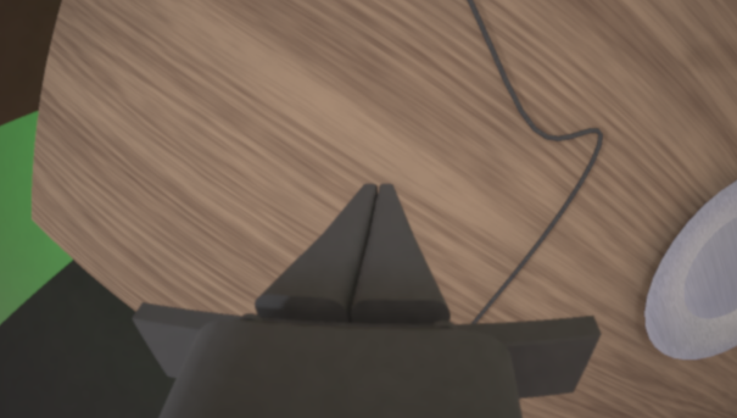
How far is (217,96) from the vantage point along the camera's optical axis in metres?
0.250

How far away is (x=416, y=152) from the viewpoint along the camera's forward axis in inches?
9.57

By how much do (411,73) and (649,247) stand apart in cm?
20.9

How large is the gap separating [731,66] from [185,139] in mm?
377

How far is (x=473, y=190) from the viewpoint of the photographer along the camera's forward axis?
0.811ft

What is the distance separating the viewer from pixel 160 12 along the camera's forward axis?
0.230 meters

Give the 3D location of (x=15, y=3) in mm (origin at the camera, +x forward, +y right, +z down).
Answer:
(315, -436, -228)

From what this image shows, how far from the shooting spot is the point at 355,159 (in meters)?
0.252

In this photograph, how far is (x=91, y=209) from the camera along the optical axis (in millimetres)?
321

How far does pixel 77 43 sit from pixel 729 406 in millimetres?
766

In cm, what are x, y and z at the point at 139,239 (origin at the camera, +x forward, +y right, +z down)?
(32.2, -20.3, 3.0)

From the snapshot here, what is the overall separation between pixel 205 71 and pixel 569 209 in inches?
10.04

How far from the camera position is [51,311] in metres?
0.439

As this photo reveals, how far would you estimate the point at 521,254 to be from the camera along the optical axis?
26.2 centimetres
